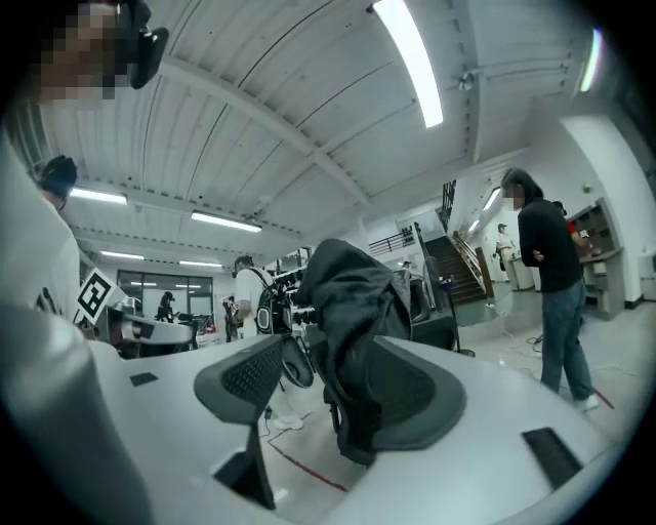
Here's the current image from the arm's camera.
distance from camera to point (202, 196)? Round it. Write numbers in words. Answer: Seven feet
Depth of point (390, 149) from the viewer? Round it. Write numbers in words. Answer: Six feet
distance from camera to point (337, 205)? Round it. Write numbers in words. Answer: Ten feet
